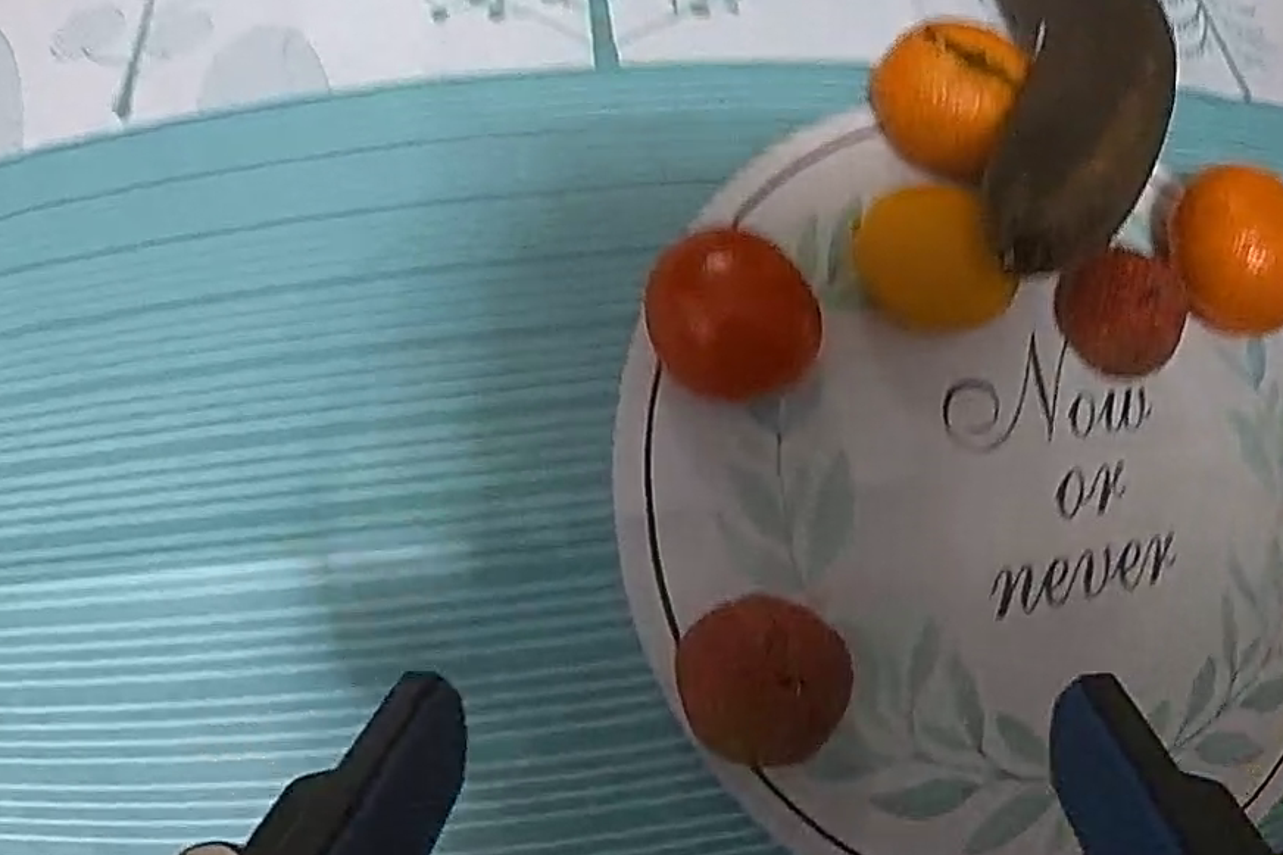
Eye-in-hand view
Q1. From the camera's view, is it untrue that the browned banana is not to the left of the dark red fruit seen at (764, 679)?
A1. no

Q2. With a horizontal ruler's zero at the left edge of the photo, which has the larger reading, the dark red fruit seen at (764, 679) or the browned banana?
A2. the browned banana

